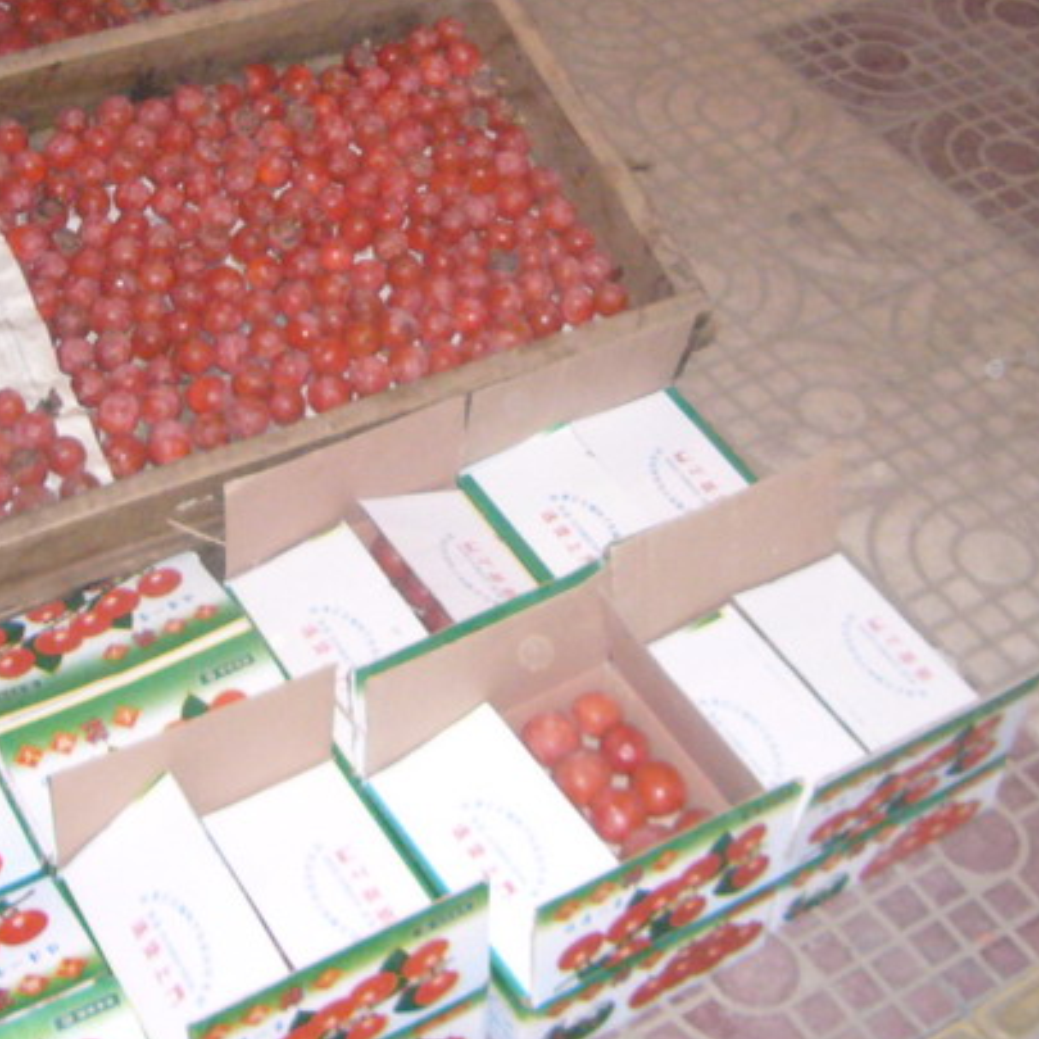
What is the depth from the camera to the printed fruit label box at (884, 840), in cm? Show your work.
Edges: (788, 895), (1002, 782)
Physical size parallel to the image plane ≈ 30.3 cm
Size in the image = sqrt((1002 - 788)^2 + (895 - 782)^2) = 242 px
Focal length ≈ 1850 px
Depth = focal length * physical size / size in the image = 1850 * 30.3 / 242 = 231.6 cm
